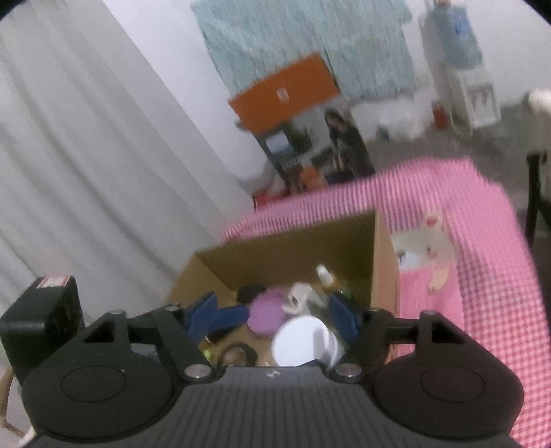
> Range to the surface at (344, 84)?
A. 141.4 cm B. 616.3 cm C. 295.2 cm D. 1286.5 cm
A.
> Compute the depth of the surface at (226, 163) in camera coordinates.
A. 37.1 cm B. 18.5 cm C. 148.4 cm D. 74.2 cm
C.
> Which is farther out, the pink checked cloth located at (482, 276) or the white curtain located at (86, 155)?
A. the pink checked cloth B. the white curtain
B.
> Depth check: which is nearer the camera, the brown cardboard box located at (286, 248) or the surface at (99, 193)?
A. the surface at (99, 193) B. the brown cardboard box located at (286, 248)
B.
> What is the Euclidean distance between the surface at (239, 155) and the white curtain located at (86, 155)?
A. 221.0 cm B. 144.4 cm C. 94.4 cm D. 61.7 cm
C.
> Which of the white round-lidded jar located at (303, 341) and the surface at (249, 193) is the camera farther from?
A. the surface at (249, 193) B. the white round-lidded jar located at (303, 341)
A.
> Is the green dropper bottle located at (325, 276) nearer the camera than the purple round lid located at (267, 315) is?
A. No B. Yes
B.
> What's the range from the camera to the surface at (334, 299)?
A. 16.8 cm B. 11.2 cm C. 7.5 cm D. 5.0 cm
B.
